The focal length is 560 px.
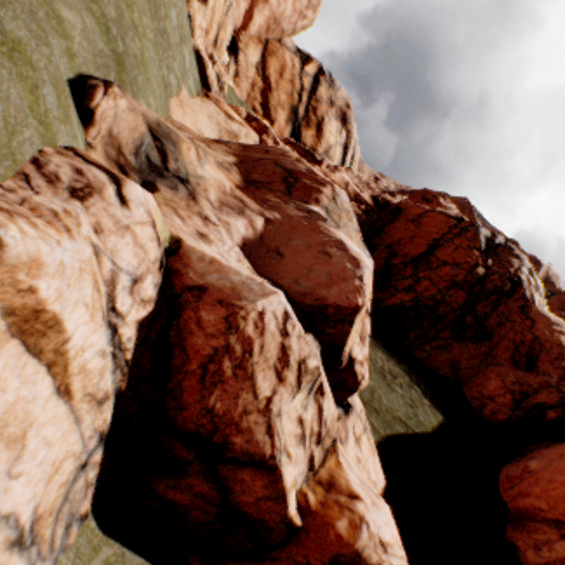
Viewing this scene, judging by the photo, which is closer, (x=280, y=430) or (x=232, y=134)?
(x=280, y=430)

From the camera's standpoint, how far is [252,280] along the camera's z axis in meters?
12.6

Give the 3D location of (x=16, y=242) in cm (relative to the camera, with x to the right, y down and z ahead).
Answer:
(-342, -54, 737)

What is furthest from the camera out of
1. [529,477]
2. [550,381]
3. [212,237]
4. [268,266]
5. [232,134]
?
[550,381]

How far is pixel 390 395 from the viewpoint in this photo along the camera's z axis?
2642 cm

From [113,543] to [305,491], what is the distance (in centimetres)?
482

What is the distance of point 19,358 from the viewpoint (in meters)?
7.90

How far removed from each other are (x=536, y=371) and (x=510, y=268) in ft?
25.5

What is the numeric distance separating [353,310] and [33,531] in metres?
8.97

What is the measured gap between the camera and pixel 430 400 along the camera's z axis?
93.0ft

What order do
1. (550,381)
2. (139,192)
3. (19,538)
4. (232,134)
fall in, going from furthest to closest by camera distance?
1. (550,381)
2. (232,134)
3. (139,192)
4. (19,538)

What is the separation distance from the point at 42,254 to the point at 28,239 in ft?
0.94

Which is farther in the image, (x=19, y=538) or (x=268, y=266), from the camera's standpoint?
(x=268, y=266)

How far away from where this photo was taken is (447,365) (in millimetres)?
34135

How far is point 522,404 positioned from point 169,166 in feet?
83.3

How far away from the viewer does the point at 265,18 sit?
2213 inches

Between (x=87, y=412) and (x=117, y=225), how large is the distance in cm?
350

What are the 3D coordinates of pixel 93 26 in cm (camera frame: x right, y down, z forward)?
(-512, -701, 1518)

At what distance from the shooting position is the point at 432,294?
116 ft

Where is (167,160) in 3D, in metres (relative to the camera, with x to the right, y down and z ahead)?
(-3.15, -3.43, 15.56)

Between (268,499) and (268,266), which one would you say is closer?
(268,499)

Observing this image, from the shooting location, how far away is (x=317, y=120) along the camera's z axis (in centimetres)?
6120

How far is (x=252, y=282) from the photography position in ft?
41.4
